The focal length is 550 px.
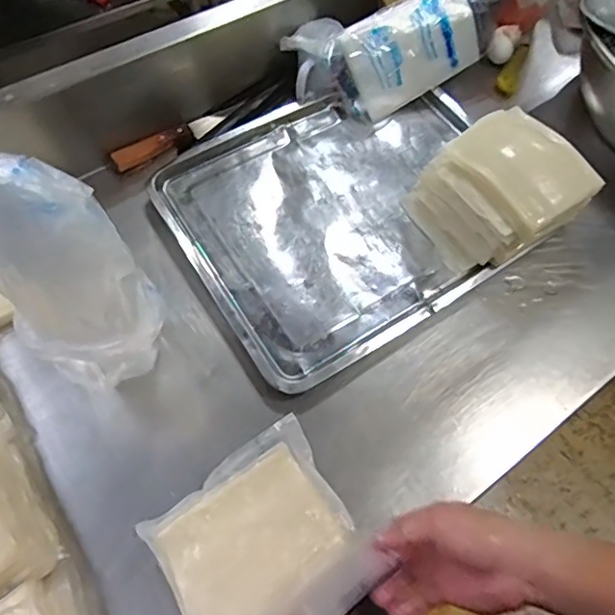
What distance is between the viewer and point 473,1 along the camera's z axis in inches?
33.20

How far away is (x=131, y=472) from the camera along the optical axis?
2.103 feet

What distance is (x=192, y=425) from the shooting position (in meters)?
0.663

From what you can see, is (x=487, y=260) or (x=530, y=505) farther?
(x=530, y=505)

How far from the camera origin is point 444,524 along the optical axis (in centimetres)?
48.3

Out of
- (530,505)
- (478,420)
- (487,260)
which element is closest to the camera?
(478,420)

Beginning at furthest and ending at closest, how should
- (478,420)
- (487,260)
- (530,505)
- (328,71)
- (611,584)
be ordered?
1. (530,505)
2. (328,71)
3. (487,260)
4. (478,420)
5. (611,584)

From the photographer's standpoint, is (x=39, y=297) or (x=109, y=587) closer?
(x=39, y=297)

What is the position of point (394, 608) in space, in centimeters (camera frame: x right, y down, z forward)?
(8.0, 27.4, 52.9)

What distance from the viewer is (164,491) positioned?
633mm

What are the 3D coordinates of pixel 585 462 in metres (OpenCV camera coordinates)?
(0.756, 0.416, 1.521)

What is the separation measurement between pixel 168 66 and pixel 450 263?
0.526 m

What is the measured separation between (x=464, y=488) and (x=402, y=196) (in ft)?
1.359

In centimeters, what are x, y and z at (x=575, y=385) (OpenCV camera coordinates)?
(33.0, 9.4, 68.1)

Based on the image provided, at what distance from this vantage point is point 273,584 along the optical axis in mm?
563

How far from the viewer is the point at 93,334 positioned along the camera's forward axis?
515 mm

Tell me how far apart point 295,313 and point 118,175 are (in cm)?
35.5

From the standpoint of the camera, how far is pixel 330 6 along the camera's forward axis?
951 mm

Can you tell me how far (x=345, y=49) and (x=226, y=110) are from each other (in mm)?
212

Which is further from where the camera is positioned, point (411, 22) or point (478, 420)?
point (411, 22)

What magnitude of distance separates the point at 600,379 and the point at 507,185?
26.7 centimetres

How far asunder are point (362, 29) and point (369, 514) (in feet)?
2.185

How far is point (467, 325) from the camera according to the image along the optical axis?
70.4cm
